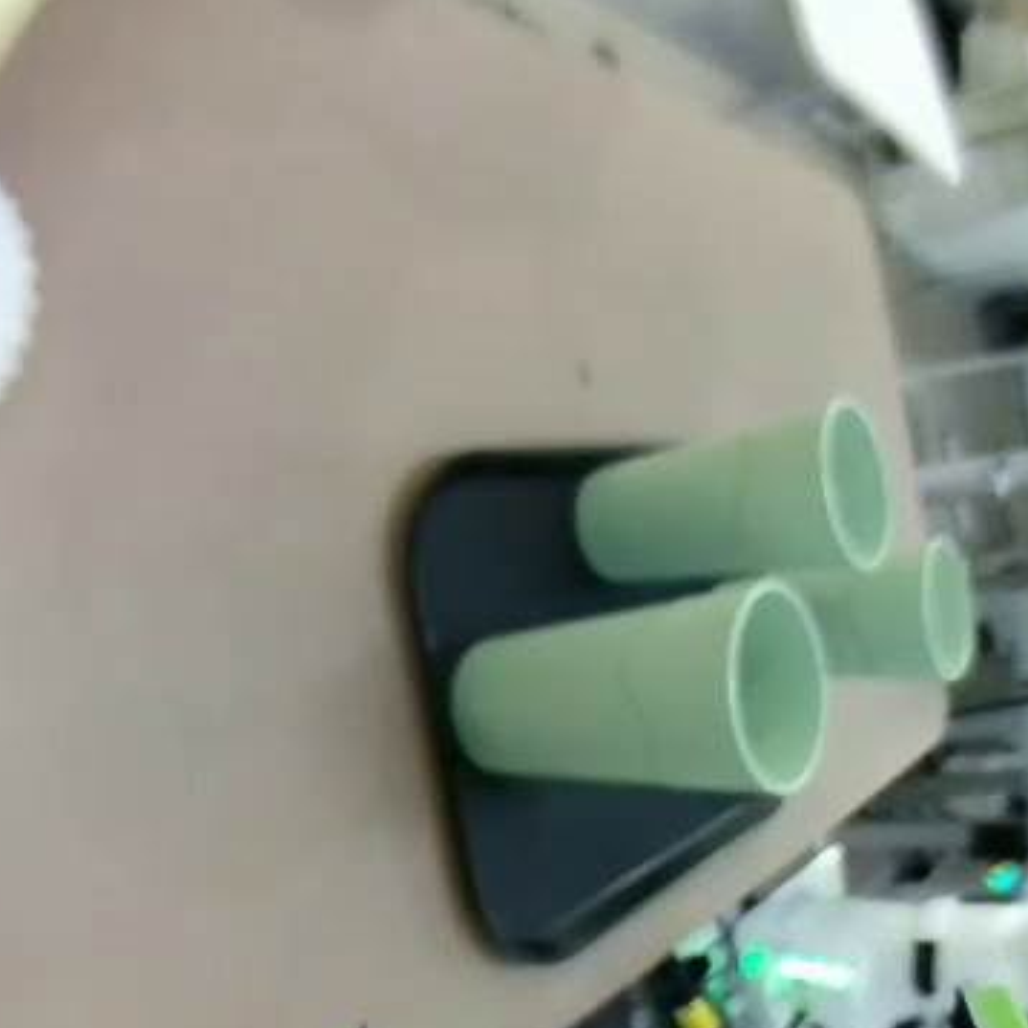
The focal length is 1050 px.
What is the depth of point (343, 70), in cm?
46.2
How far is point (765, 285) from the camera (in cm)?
81.8
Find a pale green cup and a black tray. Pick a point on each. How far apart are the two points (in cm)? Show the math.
Pale green cup: at (702, 690), depth ~ 40.5 cm
Black tray: at (555, 857), depth ~ 54.4 cm
Offset in the image plane ~ 11.2 cm
Depth offset = 54.4 - 40.5 = 13.9 cm
Total distance = sqrt(offset in the image plane**2 + depth offset**2) = sqrt(11.2**2 + 13.9**2) = 17.9 cm
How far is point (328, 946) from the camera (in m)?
0.425
